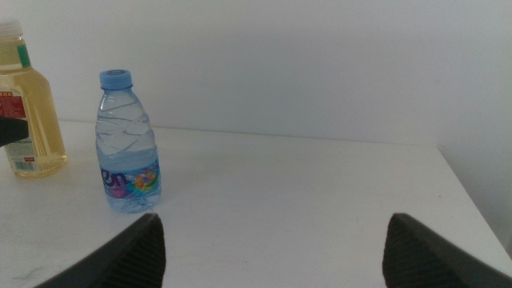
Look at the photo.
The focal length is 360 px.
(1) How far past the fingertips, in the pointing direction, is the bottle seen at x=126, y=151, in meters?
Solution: around 0.274 m
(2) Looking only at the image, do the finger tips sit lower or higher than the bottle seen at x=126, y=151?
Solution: lower
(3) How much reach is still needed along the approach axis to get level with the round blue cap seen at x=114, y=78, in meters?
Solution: around 0.278 m
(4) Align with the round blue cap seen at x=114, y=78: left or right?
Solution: left
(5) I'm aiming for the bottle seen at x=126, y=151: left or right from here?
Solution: left
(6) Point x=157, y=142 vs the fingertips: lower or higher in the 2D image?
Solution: higher
